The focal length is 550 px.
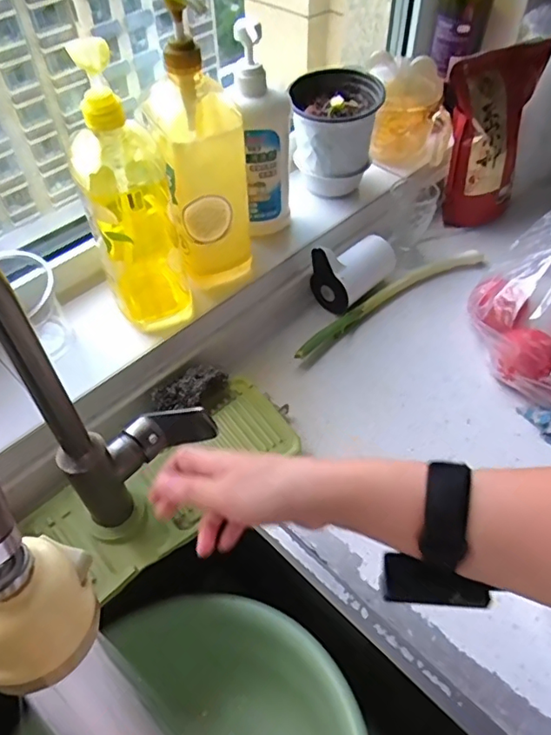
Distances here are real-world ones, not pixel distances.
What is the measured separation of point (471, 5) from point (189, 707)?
98.6 cm

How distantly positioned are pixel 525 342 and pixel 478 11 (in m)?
0.521

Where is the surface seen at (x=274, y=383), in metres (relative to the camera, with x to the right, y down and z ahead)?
(-0.002, 0.020, 0.676)

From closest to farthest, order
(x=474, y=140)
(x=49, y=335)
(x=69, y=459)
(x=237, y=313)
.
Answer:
(x=69, y=459)
(x=49, y=335)
(x=237, y=313)
(x=474, y=140)

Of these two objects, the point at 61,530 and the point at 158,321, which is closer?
the point at 61,530

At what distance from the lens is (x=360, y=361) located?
0.703 metres

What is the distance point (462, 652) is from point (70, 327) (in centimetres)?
52.6

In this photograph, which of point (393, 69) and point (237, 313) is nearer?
point (237, 313)

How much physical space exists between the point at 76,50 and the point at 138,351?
0.326 metres

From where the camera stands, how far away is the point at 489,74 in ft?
2.378

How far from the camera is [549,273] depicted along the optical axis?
0.683 m

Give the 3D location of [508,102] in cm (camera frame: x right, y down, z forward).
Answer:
(32.4, -36.7, 76.4)

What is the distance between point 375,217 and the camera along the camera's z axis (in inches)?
31.19

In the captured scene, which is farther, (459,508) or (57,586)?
(459,508)

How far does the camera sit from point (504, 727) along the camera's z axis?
45.2 cm

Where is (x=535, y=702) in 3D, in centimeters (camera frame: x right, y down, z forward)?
(22.0, 28.3, 46.5)

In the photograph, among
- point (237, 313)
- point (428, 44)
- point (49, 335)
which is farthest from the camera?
point (428, 44)

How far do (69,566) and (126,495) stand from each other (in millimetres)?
310

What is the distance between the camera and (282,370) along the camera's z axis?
690 mm

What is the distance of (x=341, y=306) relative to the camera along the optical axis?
749 millimetres

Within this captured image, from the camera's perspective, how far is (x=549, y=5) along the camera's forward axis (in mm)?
790

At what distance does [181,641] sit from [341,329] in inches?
16.23

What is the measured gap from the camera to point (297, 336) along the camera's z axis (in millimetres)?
743
